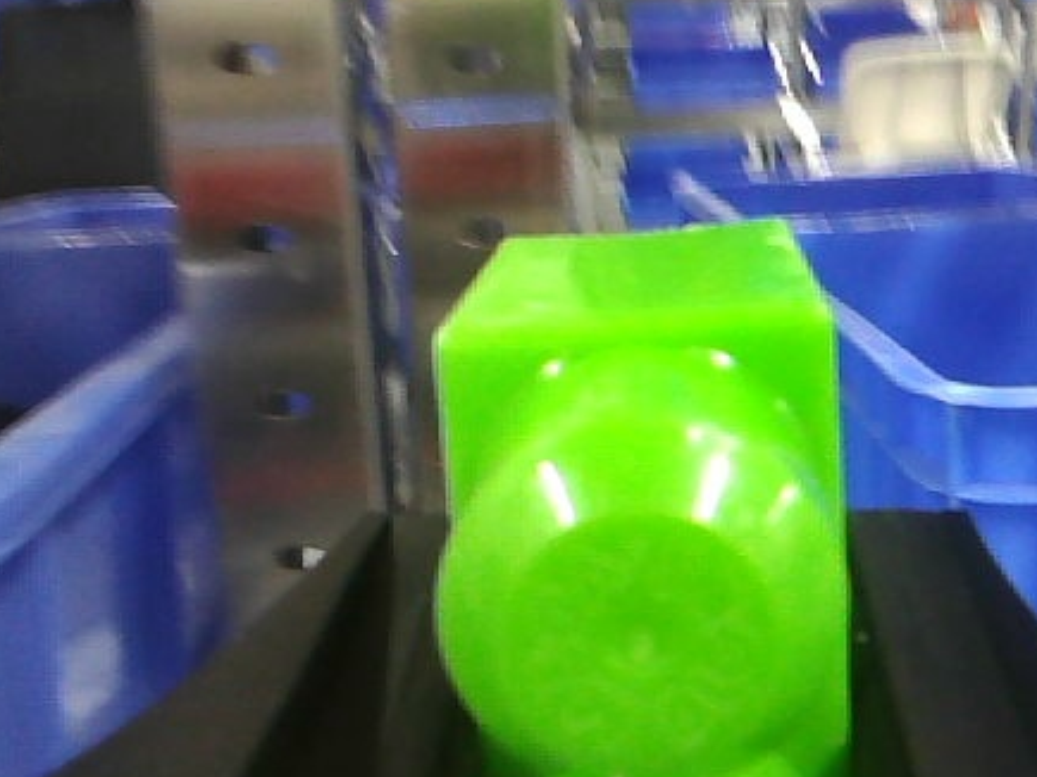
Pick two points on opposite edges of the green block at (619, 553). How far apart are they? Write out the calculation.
Actual span ≈ 3.0 cm
Endpoints: (443, 557), (846, 549)
Span in the image = √((846 − 443)² + (557 − 549)²) = 403 px
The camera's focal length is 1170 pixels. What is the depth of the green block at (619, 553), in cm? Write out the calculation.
Depth = focal length × actual span ÷ span in the image = 1170 × 3.0 ÷ 403 = 8.7 cm
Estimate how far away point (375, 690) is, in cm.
9.8
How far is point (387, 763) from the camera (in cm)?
9.3
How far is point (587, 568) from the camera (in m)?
0.083
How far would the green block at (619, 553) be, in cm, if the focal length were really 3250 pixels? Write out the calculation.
Depth = focal length × actual span ÷ span in the image = 3250 × 3.0 ÷ 403 = 24.2 cm
